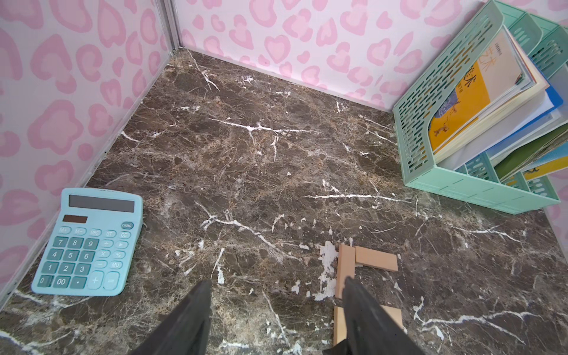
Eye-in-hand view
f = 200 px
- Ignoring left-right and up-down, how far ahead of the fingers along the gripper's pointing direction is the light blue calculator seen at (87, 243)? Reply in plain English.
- That'd be 0.163 m.
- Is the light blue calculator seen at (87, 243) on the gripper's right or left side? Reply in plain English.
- My answer: left.
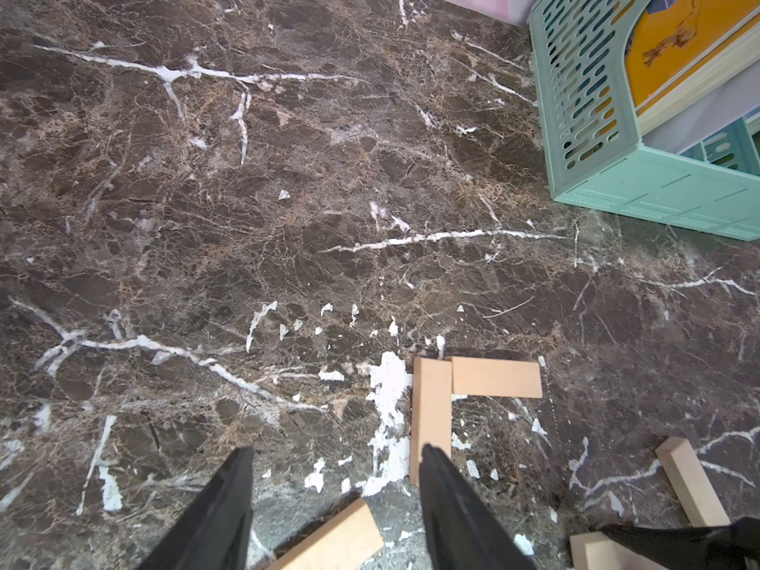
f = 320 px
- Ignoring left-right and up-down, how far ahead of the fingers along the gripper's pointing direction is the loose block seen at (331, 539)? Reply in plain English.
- That'd be 0.058 m.
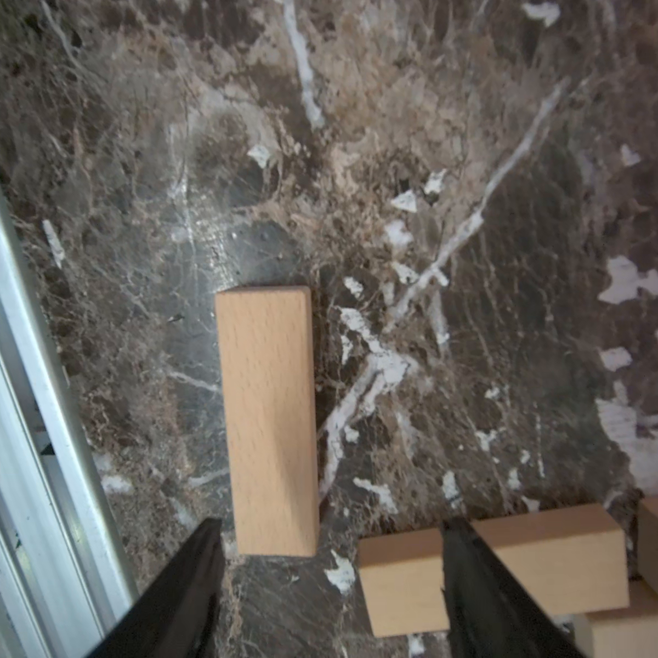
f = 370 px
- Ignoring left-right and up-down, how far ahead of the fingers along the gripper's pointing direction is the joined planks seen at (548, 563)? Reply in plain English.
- That'd be 0.018 m.
